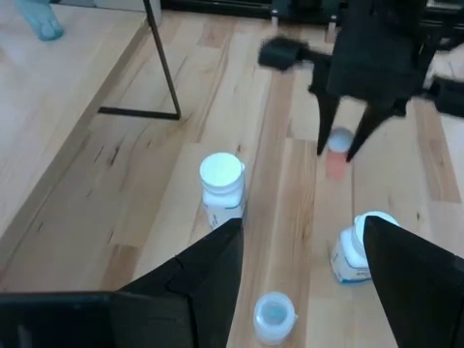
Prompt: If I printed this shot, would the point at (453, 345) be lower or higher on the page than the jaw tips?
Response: lower

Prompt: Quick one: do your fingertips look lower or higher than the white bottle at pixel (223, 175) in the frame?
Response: lower

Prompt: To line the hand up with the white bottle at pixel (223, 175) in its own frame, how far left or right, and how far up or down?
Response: left 5.6 cm, down 3.9 cm

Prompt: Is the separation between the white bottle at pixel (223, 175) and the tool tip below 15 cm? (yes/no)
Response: no

